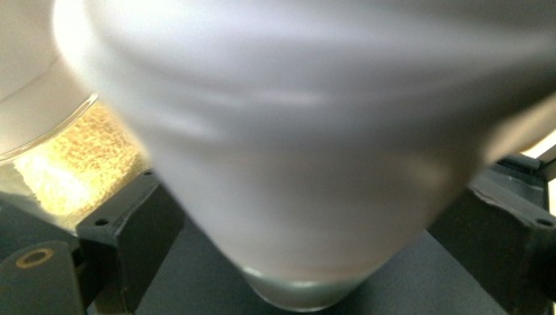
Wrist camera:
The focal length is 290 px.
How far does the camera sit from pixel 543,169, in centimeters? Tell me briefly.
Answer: From the viewpoint of this photo, pixel 543,169 is 15.4 centimeters away.
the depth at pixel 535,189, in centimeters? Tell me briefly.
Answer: Relative to the camera, pixel 535,189 sits at a depth of 15.2 centimeters.
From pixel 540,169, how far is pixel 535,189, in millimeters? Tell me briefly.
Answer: The real-world distance between pixel 540,169 and pixel 535,189 is approximately 12 millimeters.
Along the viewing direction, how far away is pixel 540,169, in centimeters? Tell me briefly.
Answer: From the viewpoint of this photo, pixel 540,169 is 15.5 centimeters away.
